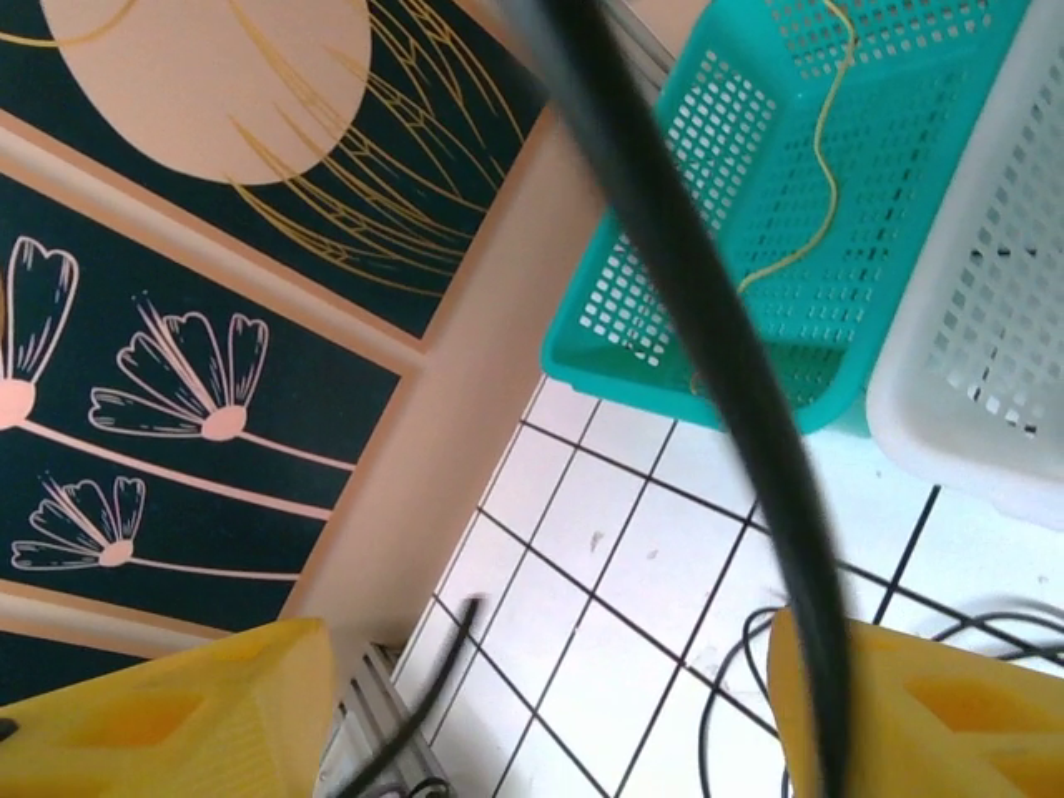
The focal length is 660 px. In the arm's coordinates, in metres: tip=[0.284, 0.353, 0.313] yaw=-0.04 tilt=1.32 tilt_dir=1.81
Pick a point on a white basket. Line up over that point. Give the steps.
White basket: at (966, 391)
Spot straight below the gripper: right of the picture
Offset right in the picture: about 0.041 m (as if seen from straight overhead; perspective puts the point's pixel left of the landing spot)
Offset up in the picture: about 0.162 m
Picture right, in the arm's axes = (cos(yaw), sin(yaw)) = (cos(-0.04), sin(-0.04)) = (0.999, -0.040)
Picture up, in the arm's axes = (-sin(yaw), cos(yaw)) = (0.040, 0.999)
Move = offset right * picture right + offset up * picture up = 0.041 * (0.999, -0.040) + 0.162 * (0.040, 0.999) = (0.047, 0.160) m
Goal = tip + move = (0.284, 0.353) + (0.047, 0.160) = (0.331, 0.513) m
Length of the move = sqrt(0.047^2 + 0.160^2) = 0.167 m
Lined up to begin with (within 0.02 m)? 0.167 >= 0.02, so no
